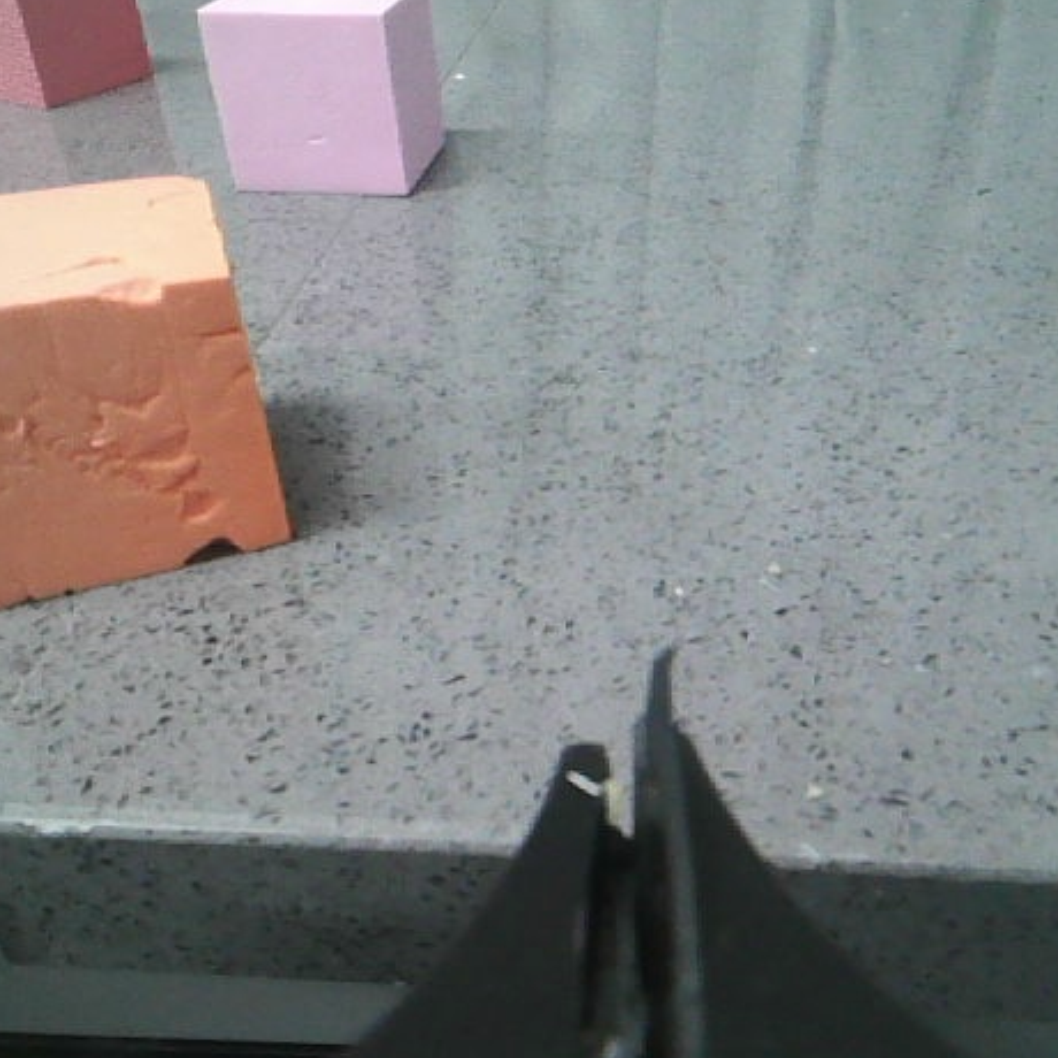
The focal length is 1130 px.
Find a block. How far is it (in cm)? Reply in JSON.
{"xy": [77, 428], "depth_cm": 20.5}
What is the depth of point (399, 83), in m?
0.385
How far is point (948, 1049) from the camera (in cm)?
6.5
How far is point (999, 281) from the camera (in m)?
0.335
